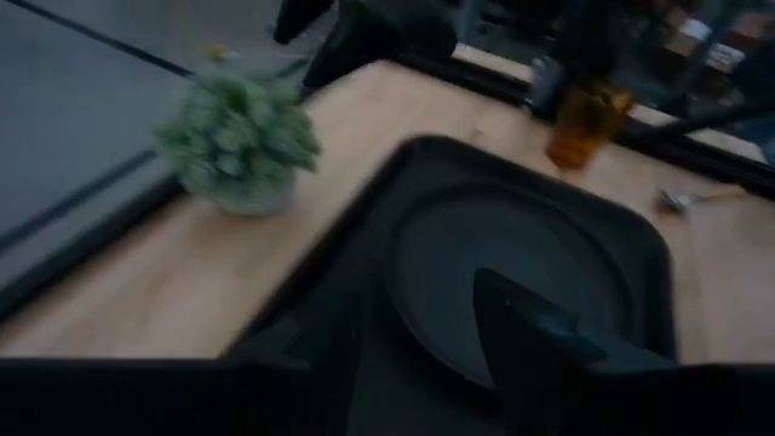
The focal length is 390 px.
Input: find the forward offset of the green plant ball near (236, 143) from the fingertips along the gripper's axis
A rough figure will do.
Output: 10 inches or so.
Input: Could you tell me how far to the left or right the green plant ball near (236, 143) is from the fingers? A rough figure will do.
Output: About 6 inches to the left, I think.
